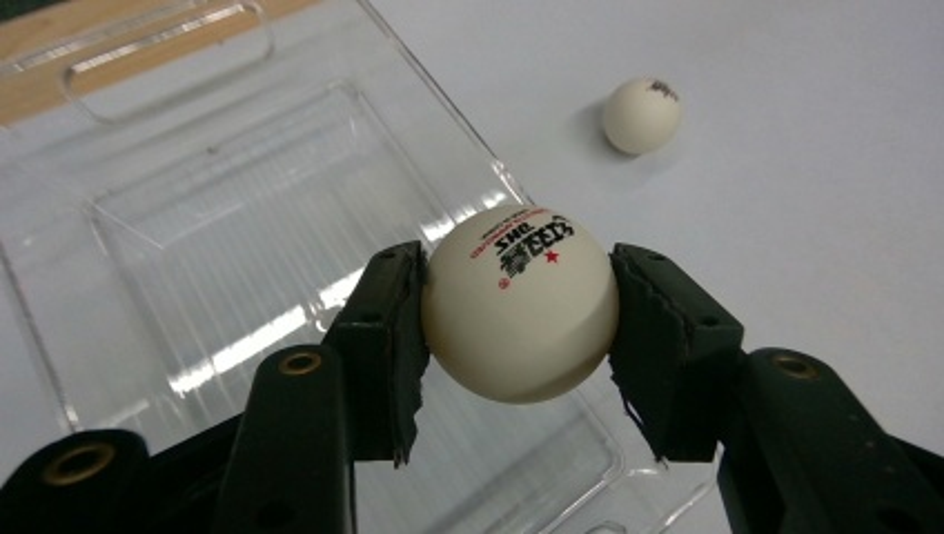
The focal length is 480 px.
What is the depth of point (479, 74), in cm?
28.4
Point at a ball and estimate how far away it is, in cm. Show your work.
Location: (644, 107)
Endpoints: (615, 90), (667, 142)
Span in pixels = √((667 − 615)² + (142 − 90)²) = 74 px
Actual span ≈ 3.8 cm
Distance from the camera = focal length × actual span / span in pixels = 480 × 3.8 / 74 = 24.6 cm
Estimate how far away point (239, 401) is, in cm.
21.2
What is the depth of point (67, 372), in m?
0.21
